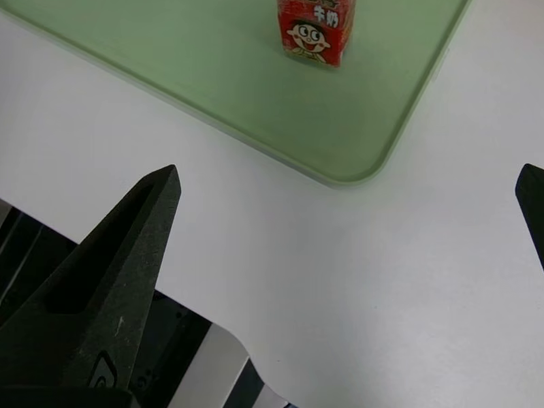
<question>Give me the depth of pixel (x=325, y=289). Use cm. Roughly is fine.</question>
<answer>About 35 centimetres</answer>
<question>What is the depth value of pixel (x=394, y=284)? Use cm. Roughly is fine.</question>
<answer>About 34 centimetres</answer>
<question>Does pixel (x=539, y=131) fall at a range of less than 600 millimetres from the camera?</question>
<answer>Yes</answer>
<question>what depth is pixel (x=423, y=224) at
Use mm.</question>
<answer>About 337 millimetres</answer>
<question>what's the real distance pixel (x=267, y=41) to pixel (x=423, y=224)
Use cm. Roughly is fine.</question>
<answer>About 20 centimetres</answer>
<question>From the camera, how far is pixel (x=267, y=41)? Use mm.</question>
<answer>About 364 millimetres</answer>
